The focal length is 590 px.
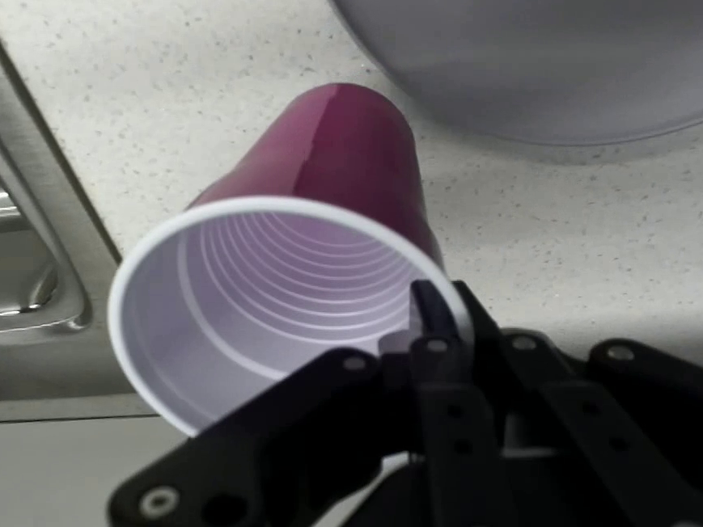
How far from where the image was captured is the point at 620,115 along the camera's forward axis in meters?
0.288

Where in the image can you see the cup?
[339, 158]

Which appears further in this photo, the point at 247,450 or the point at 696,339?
the point at 696,339

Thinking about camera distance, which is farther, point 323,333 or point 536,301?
point 536,301

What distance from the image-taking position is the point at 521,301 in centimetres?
39.5

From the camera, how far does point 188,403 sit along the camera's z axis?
6.78 inches

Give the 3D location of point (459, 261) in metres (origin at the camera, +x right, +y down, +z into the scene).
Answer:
(0.067, -0.001, 0.373)

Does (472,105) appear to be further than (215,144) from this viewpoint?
No

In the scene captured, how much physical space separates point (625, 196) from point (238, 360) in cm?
24.8

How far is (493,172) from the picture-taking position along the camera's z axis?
12.88 inches

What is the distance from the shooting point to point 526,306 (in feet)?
1.307

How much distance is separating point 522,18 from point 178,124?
0.586 feet

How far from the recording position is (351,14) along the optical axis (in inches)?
10.02

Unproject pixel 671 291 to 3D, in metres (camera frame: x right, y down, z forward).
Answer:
(0.204, 0.018, 0.384)

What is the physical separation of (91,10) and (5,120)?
0.087 metres

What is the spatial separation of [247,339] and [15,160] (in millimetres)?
219

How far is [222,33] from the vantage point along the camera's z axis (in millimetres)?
278

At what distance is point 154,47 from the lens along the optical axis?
0.283 metres
